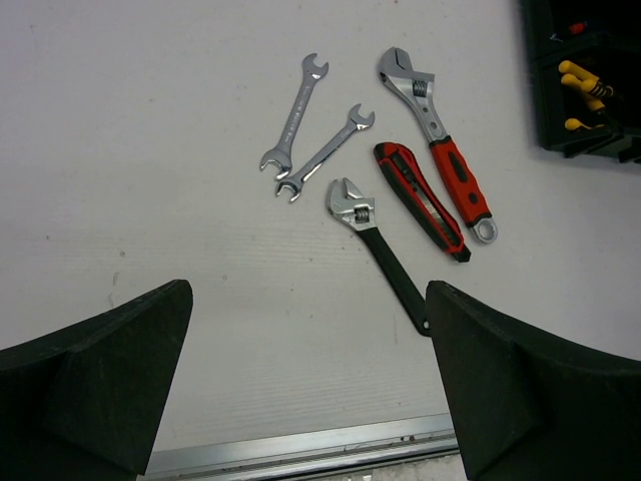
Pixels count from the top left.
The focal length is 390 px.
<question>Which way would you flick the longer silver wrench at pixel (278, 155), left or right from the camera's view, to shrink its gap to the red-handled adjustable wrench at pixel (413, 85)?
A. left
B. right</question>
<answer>B.</answer>
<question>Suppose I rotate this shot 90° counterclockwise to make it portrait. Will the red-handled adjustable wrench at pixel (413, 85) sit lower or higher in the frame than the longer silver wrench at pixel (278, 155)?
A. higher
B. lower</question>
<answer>A.</answer>
